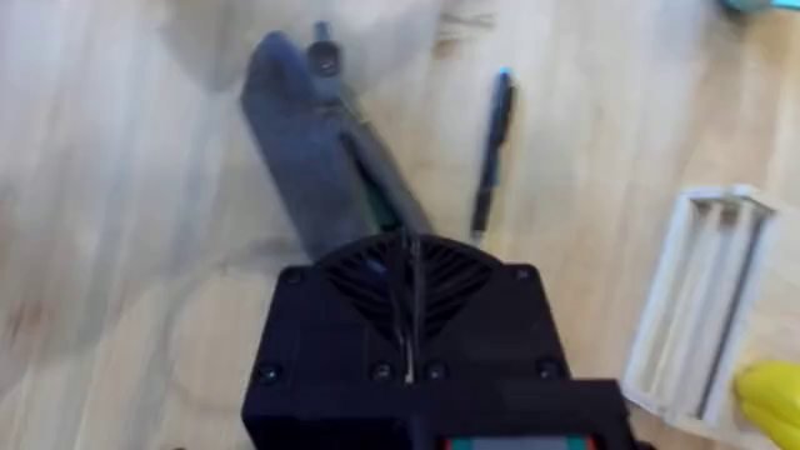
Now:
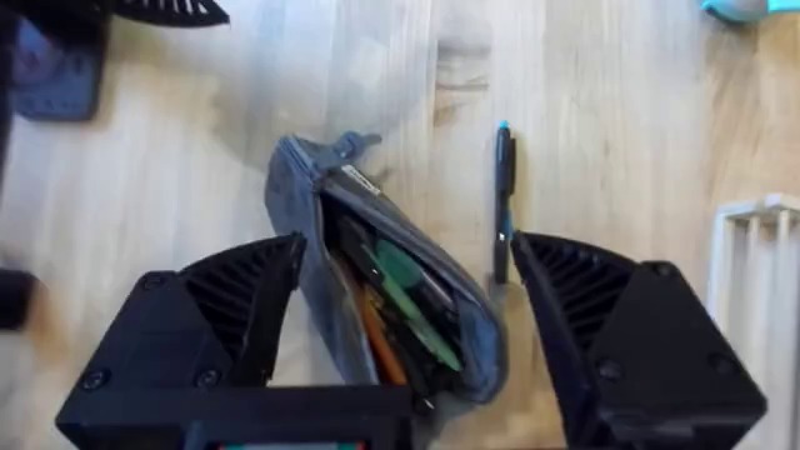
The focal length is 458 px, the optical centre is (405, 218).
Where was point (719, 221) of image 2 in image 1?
[682, 202]
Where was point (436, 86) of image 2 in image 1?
[441, 16]
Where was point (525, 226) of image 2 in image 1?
[509, 178]
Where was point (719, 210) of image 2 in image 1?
[685, 191]
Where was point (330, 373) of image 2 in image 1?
hidden
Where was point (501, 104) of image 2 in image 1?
[504, 48]
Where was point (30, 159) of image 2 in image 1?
out of view
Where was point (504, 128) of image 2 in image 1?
[505, 74]
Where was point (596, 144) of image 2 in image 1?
[589, 106]
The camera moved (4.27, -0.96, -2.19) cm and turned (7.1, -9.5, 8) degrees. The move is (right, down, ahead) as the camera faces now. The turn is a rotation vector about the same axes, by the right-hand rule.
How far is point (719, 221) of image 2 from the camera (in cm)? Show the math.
Match in image 1: (682, 202)
Lens distortion: small
With the camera's turn undone = (682, 202) rotated by (-7.1, 9.5, -8) degrees = (796, 211)
Parallax in x = 796 - 719 = 77 px
Pixels from centre = 796 - 405 = 391 px
Depth = (focal length * move right - pixels from centre * move ahead) / parallax = (458 * 4.27 - 391 * (-2.19)) / 77 = (1955.66 - (-856.29)) / 77 = 2811.95 / 77 = 36.5 cm
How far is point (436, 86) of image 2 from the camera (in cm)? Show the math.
Match in image 1: (441, 16)
Lens distortion: small
With the camera's turn undone = (441, 16) rotated by (-7.1, 9.5, -8) degrees = (491, 69)
Parallax in x = 491 - 436 = 55 px
Pixels from centre = 491 - 405 = 86 px
Depth = (focal length * move right - pixels from centre * move ahead) / parallax = (458 * 4.27 - 86 * (-2.19)) / 55 = (1955.66 - (-188.34)) / 55 = 2144 / 55 = 39.0 cm
